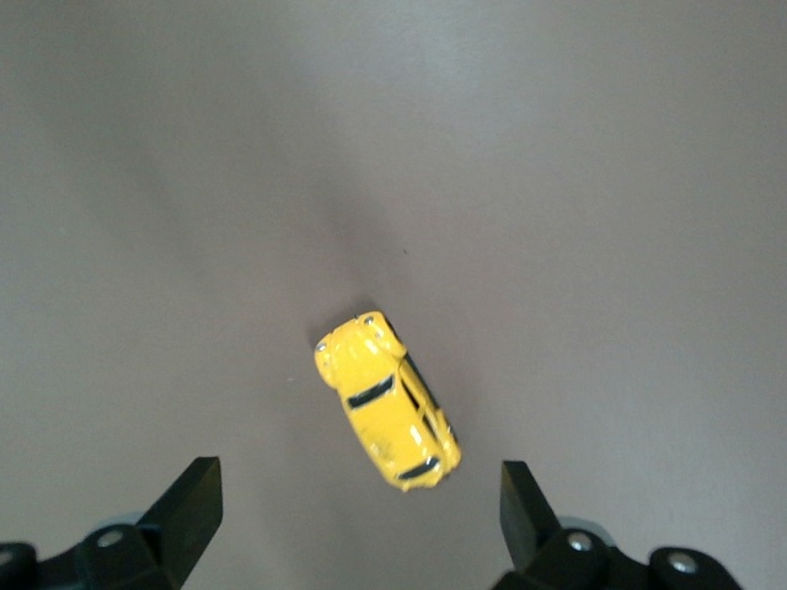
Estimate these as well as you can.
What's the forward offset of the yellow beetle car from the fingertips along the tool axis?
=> about 8.0 cm
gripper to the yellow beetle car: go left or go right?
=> right
